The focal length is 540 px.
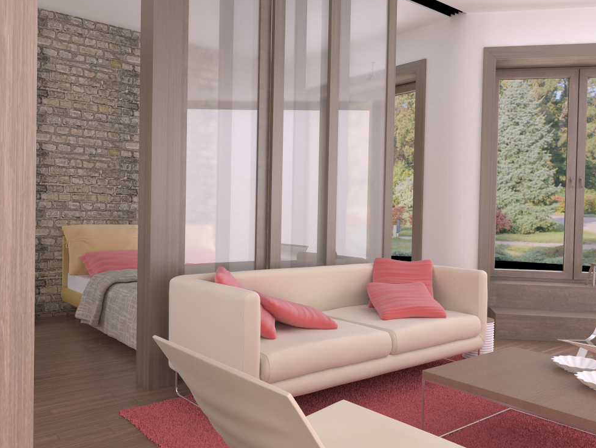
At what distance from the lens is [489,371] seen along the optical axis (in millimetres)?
2682

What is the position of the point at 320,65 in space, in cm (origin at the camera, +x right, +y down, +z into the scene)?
(18, -129, 439)

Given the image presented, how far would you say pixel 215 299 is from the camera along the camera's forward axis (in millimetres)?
2903

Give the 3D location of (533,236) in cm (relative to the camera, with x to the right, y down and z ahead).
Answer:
(253, 13, 581)

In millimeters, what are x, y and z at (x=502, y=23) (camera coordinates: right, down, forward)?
(2073, -2034, 5486)

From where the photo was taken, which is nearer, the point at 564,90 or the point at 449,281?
the point at 449,281

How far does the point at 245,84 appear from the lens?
3988mm

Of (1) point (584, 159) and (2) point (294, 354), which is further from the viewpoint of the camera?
(1) point (584, 159)

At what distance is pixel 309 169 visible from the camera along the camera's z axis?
4.35m

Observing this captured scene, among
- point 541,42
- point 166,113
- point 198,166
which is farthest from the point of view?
point 541,42

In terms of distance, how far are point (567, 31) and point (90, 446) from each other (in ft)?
18.0

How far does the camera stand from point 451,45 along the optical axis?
569cm

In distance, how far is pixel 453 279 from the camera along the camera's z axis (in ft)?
13.8

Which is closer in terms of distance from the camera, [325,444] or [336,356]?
[325,444]

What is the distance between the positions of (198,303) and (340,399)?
3.51 ft

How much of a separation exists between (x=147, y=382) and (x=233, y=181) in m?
1.50

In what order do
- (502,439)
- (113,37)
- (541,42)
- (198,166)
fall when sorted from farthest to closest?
(113,37) > (541,42) > (198,166) > (502,439)

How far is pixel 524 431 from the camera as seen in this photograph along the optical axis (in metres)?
2.89

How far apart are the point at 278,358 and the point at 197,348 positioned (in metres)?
0.54

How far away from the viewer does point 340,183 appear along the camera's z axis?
4508 mm

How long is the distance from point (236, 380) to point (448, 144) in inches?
192

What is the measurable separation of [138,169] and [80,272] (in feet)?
4.63

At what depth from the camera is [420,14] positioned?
561cm
